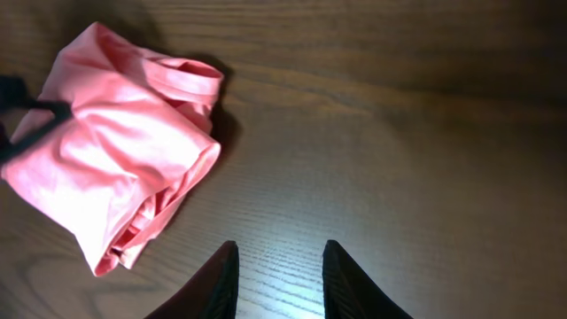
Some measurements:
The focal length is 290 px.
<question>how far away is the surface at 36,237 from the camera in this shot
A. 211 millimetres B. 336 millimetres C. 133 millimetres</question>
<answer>B.</answer>
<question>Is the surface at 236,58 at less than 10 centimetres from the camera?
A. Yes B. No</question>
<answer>B.</answer>
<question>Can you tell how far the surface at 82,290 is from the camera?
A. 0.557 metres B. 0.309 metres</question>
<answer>B.</answer>
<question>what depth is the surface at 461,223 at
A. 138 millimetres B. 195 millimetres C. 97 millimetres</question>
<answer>B.</answer>
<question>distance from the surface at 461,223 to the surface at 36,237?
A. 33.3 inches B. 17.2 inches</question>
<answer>B.</answer>
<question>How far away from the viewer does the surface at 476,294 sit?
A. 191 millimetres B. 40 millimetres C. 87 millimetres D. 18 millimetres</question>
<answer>A.</answer>
